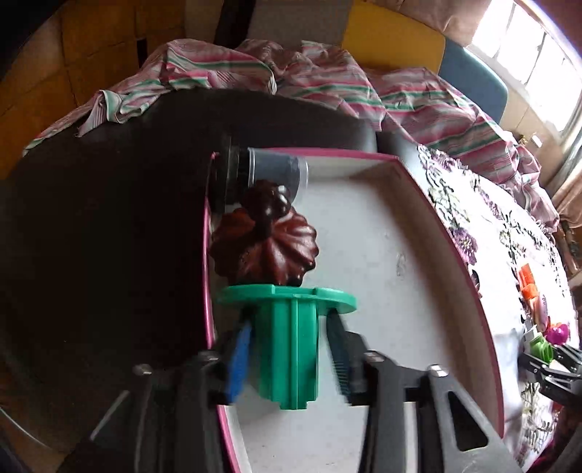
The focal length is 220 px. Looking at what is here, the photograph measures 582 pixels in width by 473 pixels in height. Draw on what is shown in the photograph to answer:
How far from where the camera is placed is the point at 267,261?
11.4 centimetres

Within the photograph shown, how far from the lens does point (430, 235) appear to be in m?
0.174

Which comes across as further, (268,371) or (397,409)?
(268,371)

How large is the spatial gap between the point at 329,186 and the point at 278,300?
0.454 feet

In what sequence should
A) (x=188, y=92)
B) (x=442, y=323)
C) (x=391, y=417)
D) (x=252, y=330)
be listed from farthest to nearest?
(x=188, y=92), (x=442, y=323), (x=252, y=330), (x=391, y=417)

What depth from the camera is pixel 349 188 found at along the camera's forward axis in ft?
0.672

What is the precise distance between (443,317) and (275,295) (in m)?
0.145

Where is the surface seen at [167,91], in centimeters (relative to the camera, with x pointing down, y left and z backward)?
(-33.6, 25.0, -31.6)

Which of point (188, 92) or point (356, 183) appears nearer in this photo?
point (356, 183)

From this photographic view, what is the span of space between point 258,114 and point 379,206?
0.226 m

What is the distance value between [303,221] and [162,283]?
10.9 cm

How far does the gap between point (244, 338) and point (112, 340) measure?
0.111m

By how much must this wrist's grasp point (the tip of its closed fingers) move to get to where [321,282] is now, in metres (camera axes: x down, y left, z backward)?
(-0.016, -0.023, -0.021)

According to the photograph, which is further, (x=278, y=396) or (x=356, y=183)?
(x=356, y=183)

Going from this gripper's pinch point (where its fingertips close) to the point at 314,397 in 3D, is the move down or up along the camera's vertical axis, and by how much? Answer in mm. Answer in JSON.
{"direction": "down", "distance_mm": 31}

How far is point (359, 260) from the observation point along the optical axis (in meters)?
0.165

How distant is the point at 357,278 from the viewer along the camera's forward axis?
15.7cm

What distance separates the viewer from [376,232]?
0.596ft

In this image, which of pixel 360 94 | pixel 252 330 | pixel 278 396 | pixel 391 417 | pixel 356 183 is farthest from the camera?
pixel 360 94

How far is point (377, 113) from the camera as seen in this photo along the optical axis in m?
0.422

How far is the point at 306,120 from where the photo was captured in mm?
291

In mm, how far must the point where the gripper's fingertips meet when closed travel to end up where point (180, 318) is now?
72

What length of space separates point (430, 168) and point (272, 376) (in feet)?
1.129

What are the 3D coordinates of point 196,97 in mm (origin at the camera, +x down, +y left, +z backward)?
(-286, 168, -308)

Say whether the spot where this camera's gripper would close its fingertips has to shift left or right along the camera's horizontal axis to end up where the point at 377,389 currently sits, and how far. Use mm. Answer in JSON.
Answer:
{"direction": "right", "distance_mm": 29}

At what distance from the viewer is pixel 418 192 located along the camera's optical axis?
183 millimetres

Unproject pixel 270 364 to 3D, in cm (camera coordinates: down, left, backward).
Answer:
(5.1, 0.9, -9.4)
